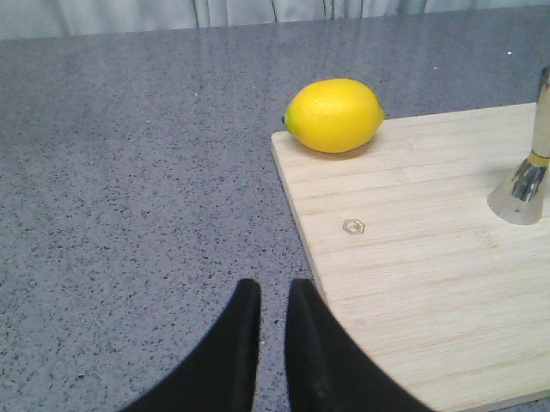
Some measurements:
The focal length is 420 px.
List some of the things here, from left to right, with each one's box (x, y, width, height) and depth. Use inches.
wooden cutting board: [272, 104, 278, 307], 12.5 in
yellow lemon: [284, 78, 100, 75], 14.0 in
metal cone-shaped object: [487, 66, 63, 159], 13.1 in

